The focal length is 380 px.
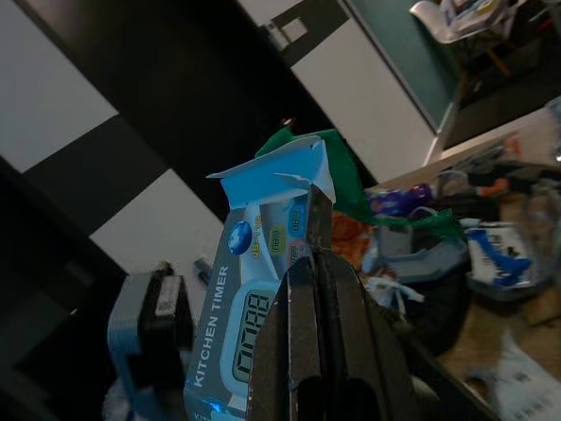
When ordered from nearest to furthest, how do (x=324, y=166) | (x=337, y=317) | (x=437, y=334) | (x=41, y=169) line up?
(x=337, y=317)
(x=324, y=166)
(x=437, y=334)
(x=41, y=169)

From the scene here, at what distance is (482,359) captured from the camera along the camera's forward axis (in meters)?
0.319

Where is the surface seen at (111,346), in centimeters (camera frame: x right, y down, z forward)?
(-6.6, 5.3, 15.1)

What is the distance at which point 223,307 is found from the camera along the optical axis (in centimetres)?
13.4

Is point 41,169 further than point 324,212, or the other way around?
point 41,169

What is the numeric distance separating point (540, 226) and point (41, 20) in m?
1.329

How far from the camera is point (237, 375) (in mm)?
120

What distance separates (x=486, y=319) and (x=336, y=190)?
0.292 metres

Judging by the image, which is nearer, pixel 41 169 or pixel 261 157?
pixel 261 157

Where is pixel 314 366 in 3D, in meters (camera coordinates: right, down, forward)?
(0.006, 0.028, 0.070)

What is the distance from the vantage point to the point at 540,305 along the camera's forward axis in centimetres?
31.8

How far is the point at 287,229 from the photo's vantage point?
5.10 inches

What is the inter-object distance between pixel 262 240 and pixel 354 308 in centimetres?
5.9

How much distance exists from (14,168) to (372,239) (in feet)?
3.078

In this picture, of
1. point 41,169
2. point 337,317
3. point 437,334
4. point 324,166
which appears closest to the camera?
point 337,317

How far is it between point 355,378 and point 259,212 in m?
0.082

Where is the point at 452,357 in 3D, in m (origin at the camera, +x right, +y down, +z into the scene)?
(0.155, 0.132, 0.342)

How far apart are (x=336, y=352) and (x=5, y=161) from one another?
117.1 centimetres

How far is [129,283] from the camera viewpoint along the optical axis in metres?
0.175

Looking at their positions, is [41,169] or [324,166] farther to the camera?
[41,169]

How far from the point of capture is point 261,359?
74 millimetres

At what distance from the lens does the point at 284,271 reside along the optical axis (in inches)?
4.89

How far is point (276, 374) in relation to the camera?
0.071 metres
